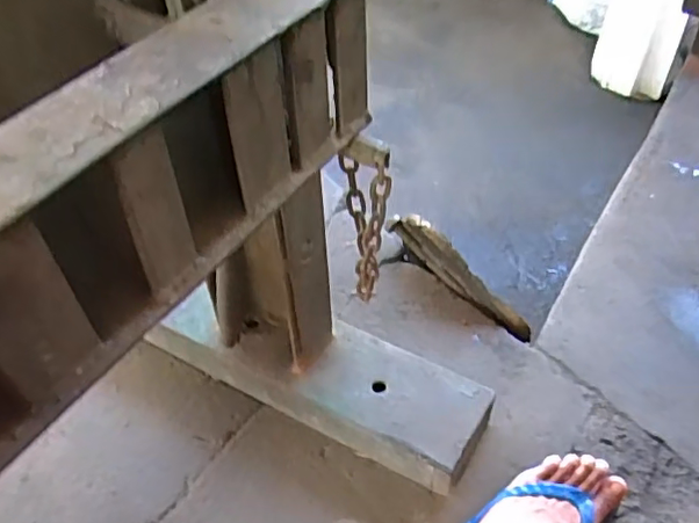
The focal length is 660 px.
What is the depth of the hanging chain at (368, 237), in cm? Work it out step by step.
Endpoints: (353, 160), (370, 298)
Actual size ≈ 13.1 cm
Size in the image = √((370 − 353)² + (298 − 160)²) = 139 px
Depth = focal length × actual size ÷ size in the image = 660 × 13.1 ÷ 139 = 62.2 cm
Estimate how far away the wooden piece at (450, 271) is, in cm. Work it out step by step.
Endpoints: (393, 217), (531, 337)
Actual size ≈ 26.9 cm
Size in the image = √((531 − 393)² + (337 − 217)²) = 183 px
Depth = focal length × actual size ÷ size in the image = 660 × 26.9 ÷ 183 = 97.0 cm
